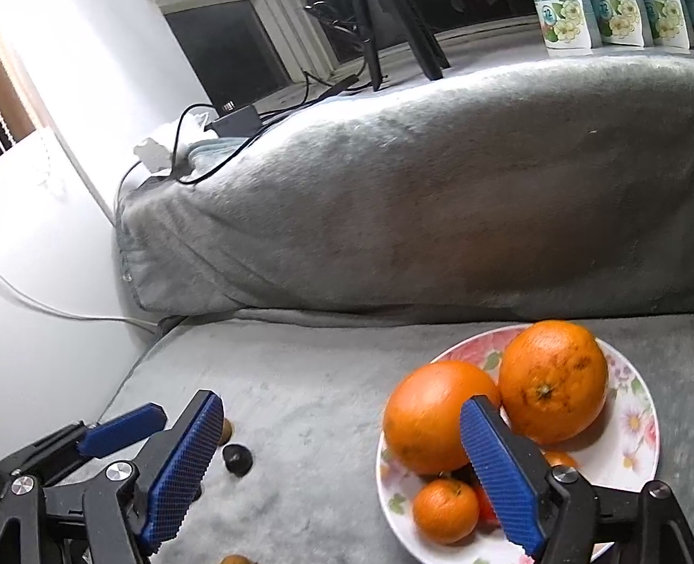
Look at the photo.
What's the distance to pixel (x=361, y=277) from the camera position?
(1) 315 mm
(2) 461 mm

(1)

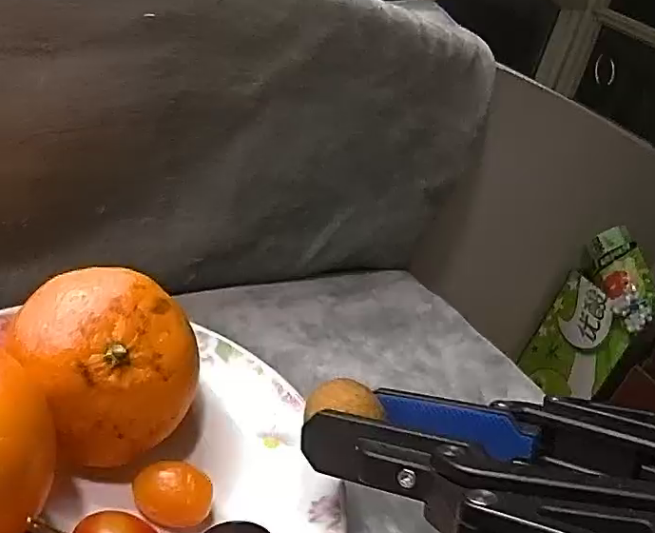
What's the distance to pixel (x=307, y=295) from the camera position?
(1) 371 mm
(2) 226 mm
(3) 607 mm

(1)

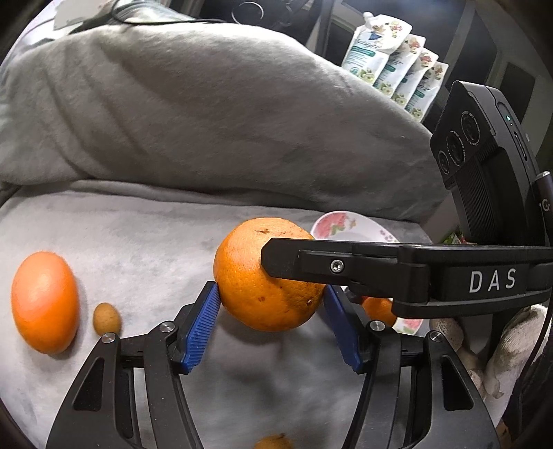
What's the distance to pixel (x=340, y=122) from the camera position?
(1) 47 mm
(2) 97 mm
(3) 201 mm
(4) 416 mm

(3)

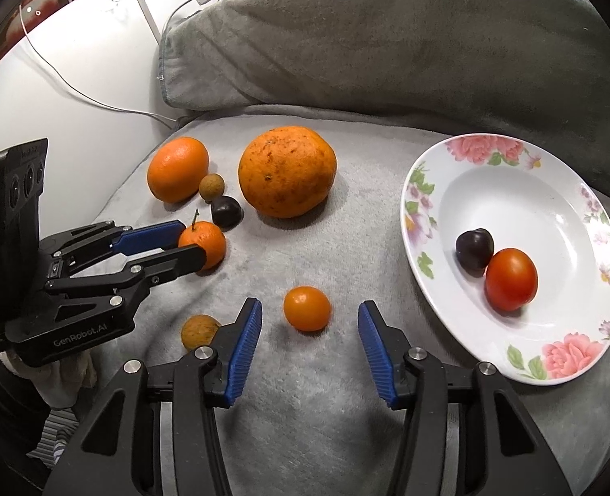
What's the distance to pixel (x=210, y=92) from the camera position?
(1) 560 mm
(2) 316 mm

(2)

